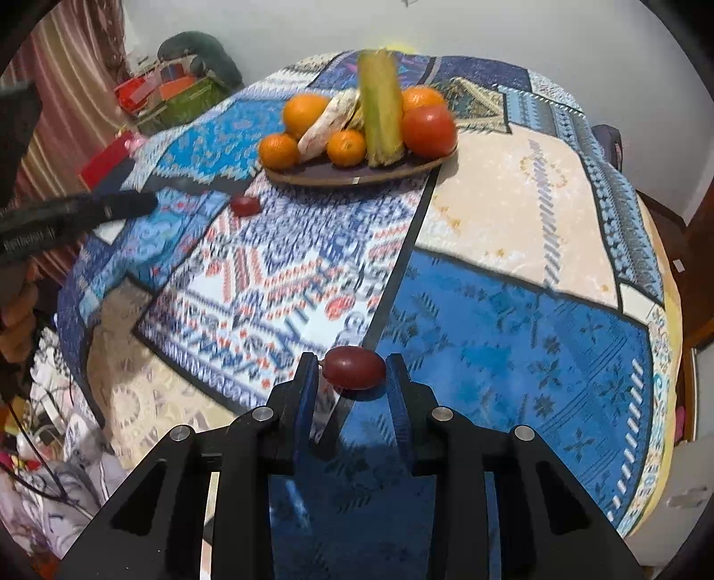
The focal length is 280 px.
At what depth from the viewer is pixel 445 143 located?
18.6 cm

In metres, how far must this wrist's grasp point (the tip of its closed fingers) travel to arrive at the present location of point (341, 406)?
0.019

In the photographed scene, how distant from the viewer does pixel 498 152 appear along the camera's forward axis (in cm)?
22.8

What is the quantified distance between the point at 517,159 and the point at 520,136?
67 mm

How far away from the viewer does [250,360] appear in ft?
0.476

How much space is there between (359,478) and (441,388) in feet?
0.201

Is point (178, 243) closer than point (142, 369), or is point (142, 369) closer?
point (142, 369)

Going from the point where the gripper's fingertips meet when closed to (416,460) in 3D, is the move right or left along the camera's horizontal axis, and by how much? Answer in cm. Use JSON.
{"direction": "right", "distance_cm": 1.7}

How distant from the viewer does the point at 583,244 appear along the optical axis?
0.523ft

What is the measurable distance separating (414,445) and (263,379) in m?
0.096

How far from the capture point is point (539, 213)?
18.0 centimetres

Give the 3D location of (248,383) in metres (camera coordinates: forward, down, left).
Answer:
(0.137, 0.047, 0.054)

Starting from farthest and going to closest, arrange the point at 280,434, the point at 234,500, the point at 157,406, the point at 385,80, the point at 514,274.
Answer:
the point at 385,80, the point at 514,274, the point at 157,406, the point at 280,434, the point at 234,500

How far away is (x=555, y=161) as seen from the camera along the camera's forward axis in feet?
0.699

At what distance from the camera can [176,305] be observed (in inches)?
6.91

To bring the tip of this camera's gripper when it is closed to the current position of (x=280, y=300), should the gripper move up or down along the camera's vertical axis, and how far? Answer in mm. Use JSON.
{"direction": "up", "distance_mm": 34}

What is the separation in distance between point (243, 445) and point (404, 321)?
0.110 metres

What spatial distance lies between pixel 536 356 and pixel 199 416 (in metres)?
0.194

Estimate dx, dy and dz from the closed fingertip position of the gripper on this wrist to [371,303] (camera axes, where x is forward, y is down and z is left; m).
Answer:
(0.027, -0.032, -0.012)

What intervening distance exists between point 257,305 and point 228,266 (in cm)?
5.1

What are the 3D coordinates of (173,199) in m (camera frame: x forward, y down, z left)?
(0.263, -0.113, 0.205)

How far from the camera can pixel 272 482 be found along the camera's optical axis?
4.29 inches

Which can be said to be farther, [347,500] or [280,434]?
[347,500]

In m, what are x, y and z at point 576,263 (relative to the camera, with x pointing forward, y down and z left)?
(0.152, -0.024, -0.169)

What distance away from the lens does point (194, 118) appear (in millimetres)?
1092

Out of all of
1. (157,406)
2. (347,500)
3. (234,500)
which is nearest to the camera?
(234,500)

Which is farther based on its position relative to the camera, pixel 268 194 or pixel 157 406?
pixel 268 194
